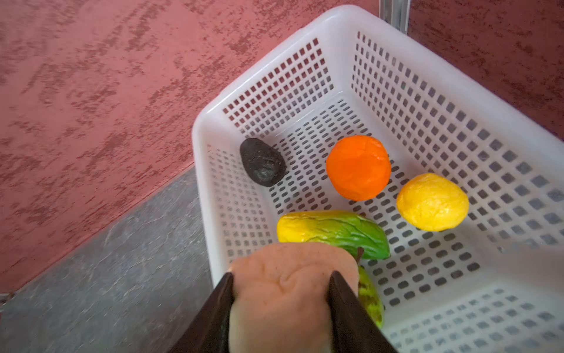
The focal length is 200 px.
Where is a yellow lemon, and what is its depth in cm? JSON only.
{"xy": [432, 202], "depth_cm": 17.7}
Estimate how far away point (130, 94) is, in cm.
30.1
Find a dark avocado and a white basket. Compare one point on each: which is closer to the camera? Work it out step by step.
Dark avocado: at (262, 166), depth ≈ 27.4 cm
White basket: at (200, 171), depth ≈ 24.9 cm
Comparison: 24.9 < 27.4
Closer: white basket
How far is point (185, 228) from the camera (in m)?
0.373
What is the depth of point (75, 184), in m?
0.385
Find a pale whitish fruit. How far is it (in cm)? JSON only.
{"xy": [290, 259], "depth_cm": 9.0}
